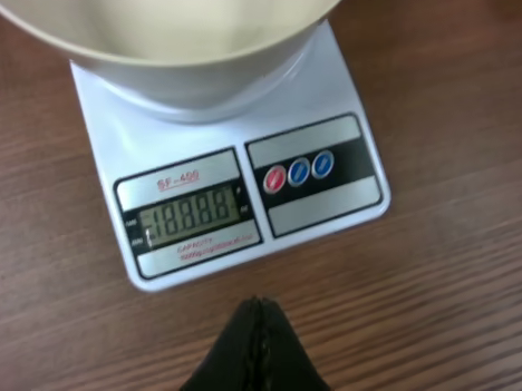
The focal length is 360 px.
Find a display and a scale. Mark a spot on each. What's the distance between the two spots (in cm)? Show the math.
Display: at (204, 211), depth ≈ 19.4 cm
Scale: at (230, 188), depth ≈ 19.7 cm
Offset in the image plane ≈ 1.8 cm
Depth offset = 19.7 - 19.4 = 0.3 cm
Total distance = √(offset in the image plane² + depth offset²) = √(1.8² + 0.3²) = 1.8 cm
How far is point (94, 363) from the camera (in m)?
0.194
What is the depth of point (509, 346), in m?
0.214
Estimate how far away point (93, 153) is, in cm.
21.4
